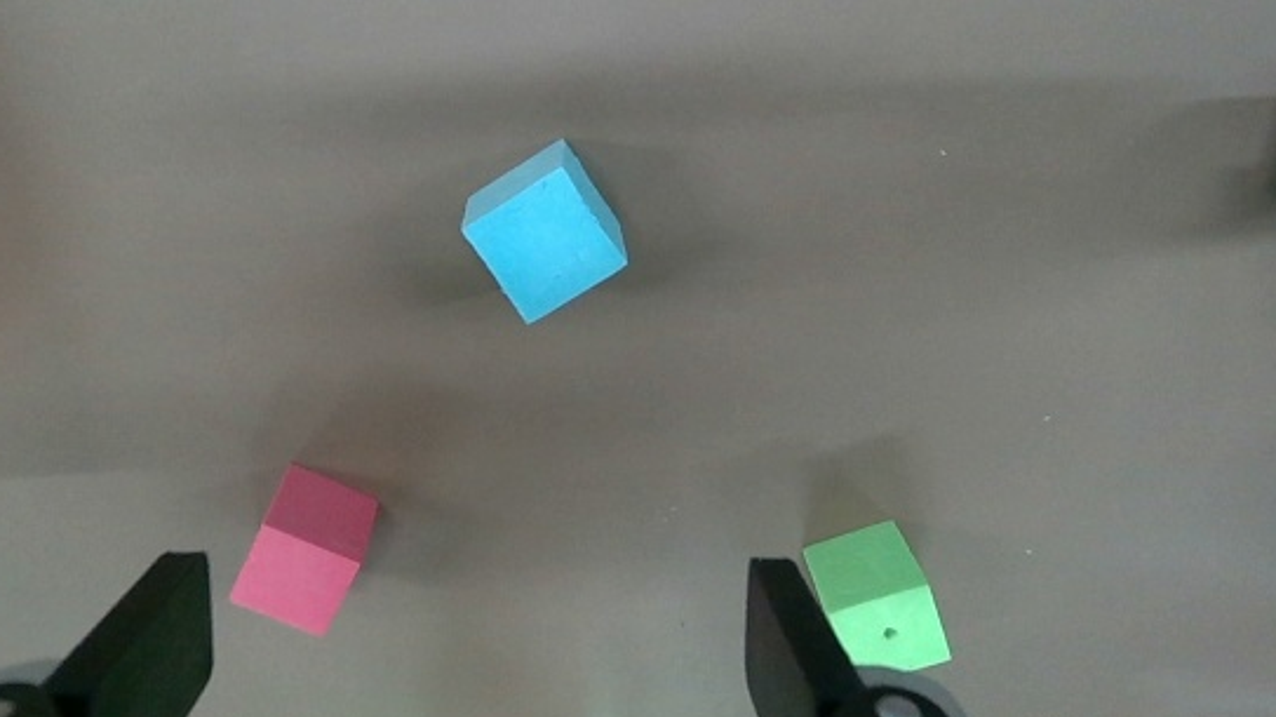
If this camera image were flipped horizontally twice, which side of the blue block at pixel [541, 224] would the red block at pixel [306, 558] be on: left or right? Left
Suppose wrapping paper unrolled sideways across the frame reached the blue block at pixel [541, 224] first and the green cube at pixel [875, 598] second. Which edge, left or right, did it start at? Left
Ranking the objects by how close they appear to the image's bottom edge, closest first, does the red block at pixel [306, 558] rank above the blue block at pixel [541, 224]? Yes
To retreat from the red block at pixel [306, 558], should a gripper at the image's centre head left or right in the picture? Right
